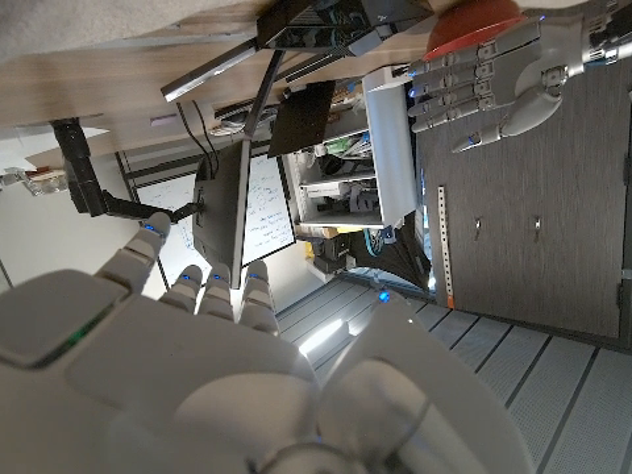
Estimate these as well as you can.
> Estimate the camera's range to the bowl. Spell it out.
forty-nine centimetres
